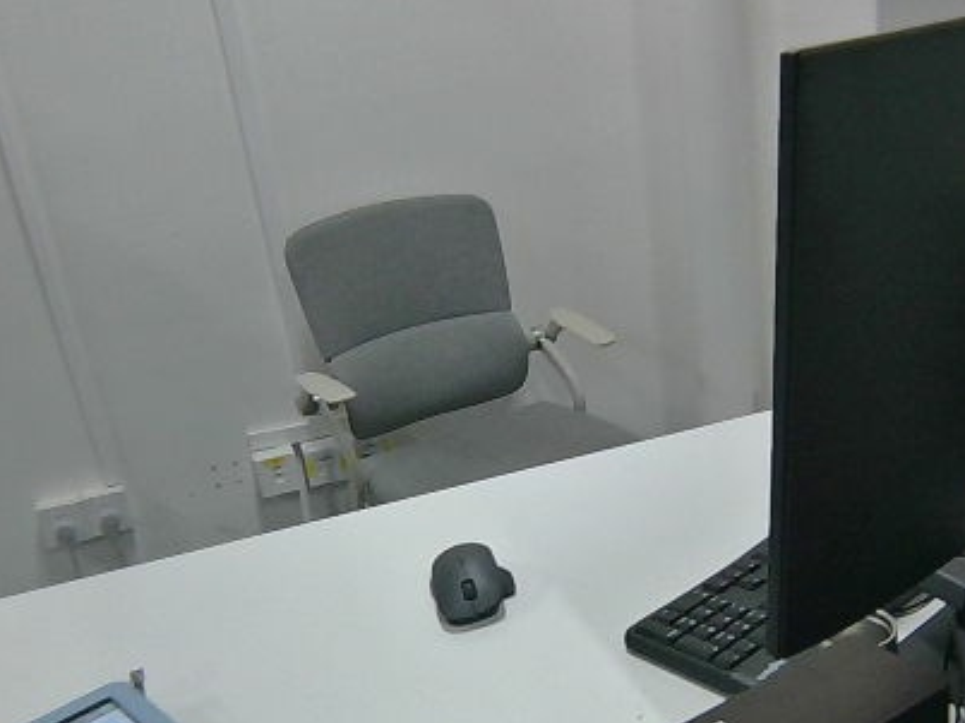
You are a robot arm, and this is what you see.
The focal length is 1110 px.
Does a 3cm opening suffice to grasp the computer mouse across its width? Yes or no? -> No
